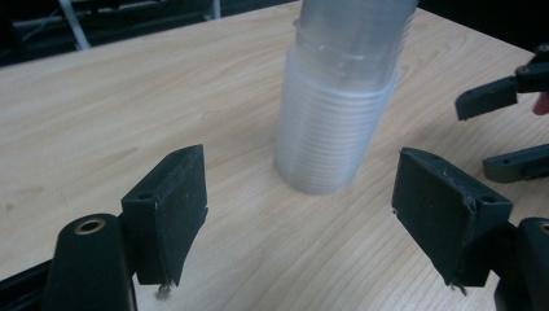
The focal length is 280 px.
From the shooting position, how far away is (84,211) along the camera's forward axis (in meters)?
0.196

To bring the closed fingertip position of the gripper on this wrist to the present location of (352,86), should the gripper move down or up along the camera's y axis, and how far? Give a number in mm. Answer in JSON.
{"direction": "up", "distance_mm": 43}

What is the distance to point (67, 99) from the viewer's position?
27.7cm

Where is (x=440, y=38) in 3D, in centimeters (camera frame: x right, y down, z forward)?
(27.3, -19.0, 45.2)

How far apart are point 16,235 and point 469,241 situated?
245 millimetres

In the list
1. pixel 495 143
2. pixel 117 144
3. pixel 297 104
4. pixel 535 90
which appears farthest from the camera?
pixel 495 143

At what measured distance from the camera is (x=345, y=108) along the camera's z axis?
157 mm

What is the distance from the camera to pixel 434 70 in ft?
1.232

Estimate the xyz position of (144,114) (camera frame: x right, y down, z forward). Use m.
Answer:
(-0.125, -0.039, 0.270)

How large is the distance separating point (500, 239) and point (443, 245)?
0.044 feet

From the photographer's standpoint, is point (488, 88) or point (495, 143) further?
point (495, 143)

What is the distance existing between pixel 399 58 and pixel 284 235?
1.046 feet

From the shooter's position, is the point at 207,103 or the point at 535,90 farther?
the point at 207,103

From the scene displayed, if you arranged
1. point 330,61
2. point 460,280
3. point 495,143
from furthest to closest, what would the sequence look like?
point 495,143 > point 330,61 > point 460,280

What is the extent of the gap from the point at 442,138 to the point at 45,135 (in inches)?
14.56

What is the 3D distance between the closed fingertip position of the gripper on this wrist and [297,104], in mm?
70

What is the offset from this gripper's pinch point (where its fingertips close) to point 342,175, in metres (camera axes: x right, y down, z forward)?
(0.040, 0.008, 0.093)

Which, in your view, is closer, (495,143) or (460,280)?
(460,280)

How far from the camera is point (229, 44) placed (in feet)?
1.243

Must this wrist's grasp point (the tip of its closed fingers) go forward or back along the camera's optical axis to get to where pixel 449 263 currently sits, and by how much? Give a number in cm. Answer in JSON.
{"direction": "back", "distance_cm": 3.9}

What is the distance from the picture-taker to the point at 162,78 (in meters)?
0.313

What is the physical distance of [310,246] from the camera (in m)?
0.191

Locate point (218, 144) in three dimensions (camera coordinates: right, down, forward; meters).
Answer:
(-0.049, -0.009, 0.250)

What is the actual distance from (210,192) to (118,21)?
182.2 cm

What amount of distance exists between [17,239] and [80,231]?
0.564 feet

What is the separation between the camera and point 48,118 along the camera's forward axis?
256mm

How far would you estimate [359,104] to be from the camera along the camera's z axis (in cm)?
15.6
